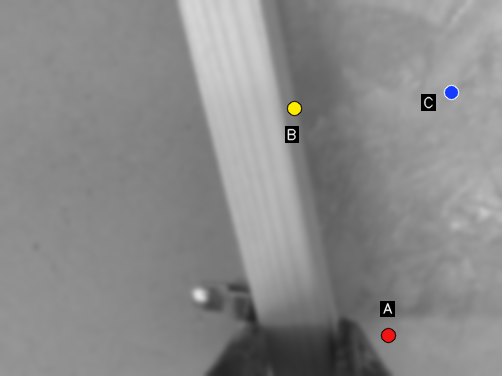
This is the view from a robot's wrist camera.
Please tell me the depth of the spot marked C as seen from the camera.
The depth at the spot marked C is 13 centimeters.
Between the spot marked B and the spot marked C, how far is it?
The straight-line distance between the spot marked C and the spot marked B is 3 centimeters.
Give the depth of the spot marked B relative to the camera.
In camera coordinates, the spot marked B has a depth of 13 centimeters.
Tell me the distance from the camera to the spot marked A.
The z-distance from the camera to the spot marked A is 16 centimeters.
